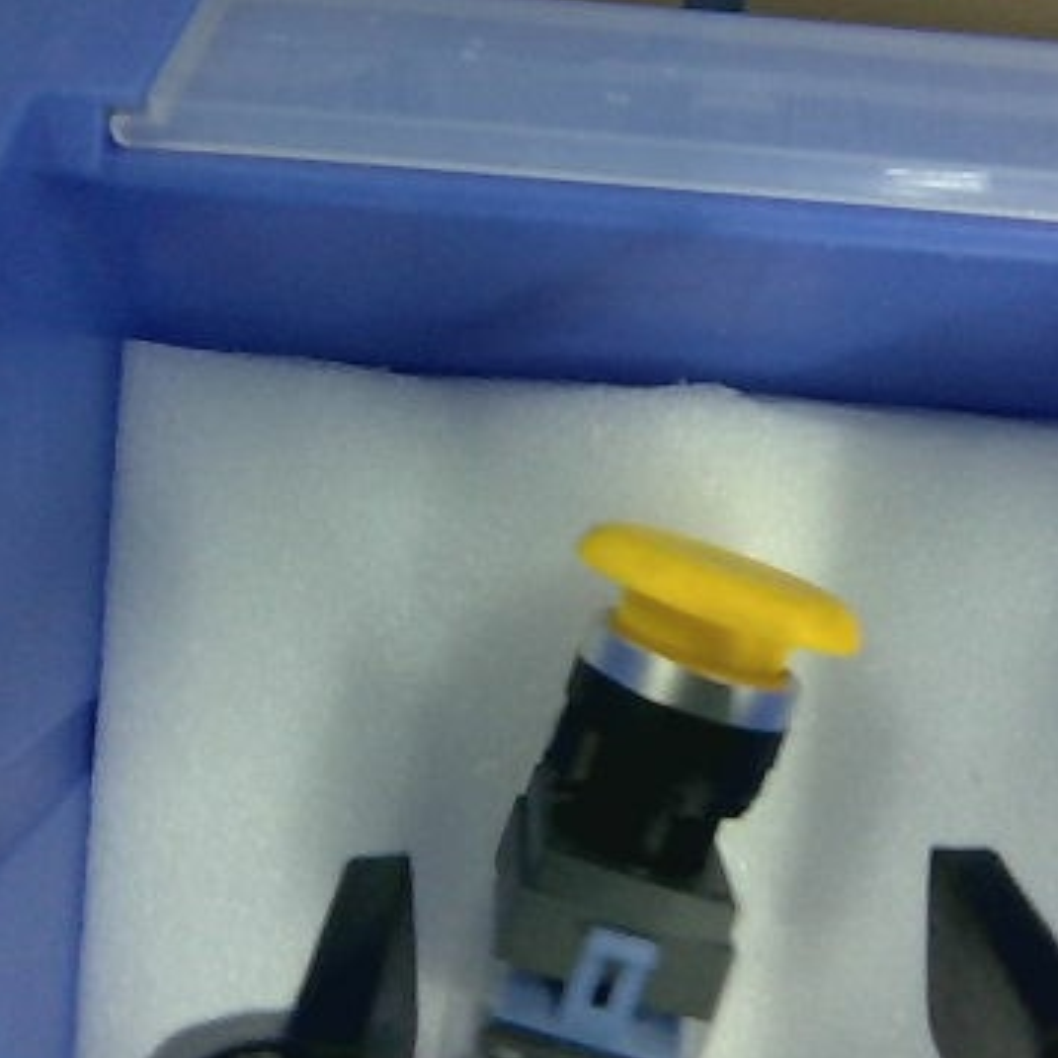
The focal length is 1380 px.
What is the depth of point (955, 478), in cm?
20.7
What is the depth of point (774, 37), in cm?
18.5
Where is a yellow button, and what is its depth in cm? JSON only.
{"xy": [721, 614], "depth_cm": 17.2}
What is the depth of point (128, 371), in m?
0.196
